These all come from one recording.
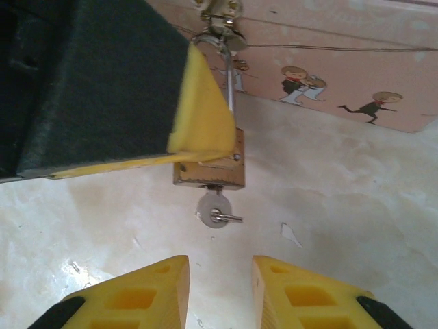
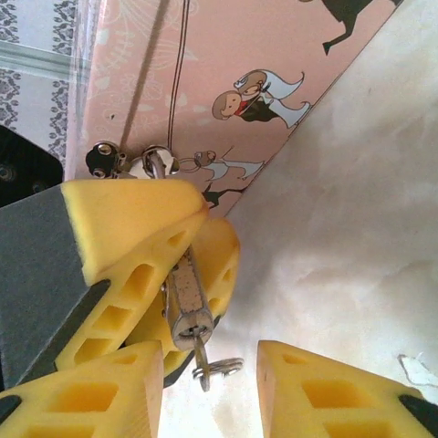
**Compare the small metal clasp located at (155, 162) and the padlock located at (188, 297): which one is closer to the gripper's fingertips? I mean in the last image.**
The padlock.

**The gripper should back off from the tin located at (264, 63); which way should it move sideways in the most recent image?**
Left.

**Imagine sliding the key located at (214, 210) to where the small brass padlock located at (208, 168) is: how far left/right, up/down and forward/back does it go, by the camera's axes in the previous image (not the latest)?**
Left by 0.2 centimeters, up by 1.7 centimeters, back by 0.3 centimeters.

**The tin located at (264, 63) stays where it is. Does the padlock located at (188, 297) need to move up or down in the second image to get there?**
Up.

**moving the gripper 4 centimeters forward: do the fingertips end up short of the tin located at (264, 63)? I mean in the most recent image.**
Yes.

